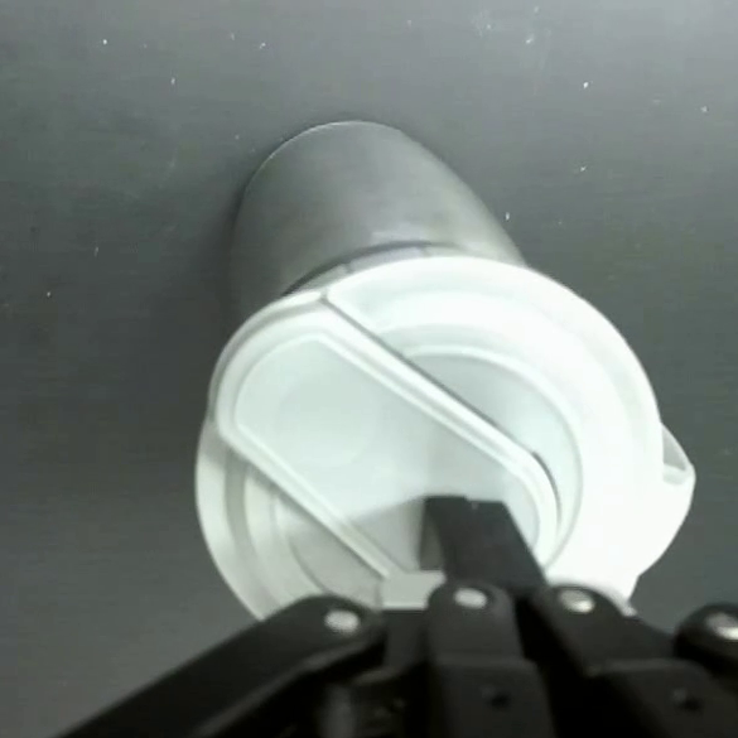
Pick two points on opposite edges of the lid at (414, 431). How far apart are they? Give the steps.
Real span: about 8.7 cm
Edge pixels: (200, 443), (658, 419)
Span in pixels = sqrt((658 - 200)^2 + (443 - 419)^2) = 459 px
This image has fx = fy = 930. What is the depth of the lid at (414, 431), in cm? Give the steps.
Depth = focal length * real span / span in pixels = 930 * 8.7 / 459 = 17.6 cm
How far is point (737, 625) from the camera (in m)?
0.12
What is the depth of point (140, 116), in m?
0.37
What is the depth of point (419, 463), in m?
0.17
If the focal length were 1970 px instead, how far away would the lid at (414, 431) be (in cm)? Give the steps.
Depth = focal length * real span / span in pixels = 1970 * 8.7 / 459 = 37.3 cm
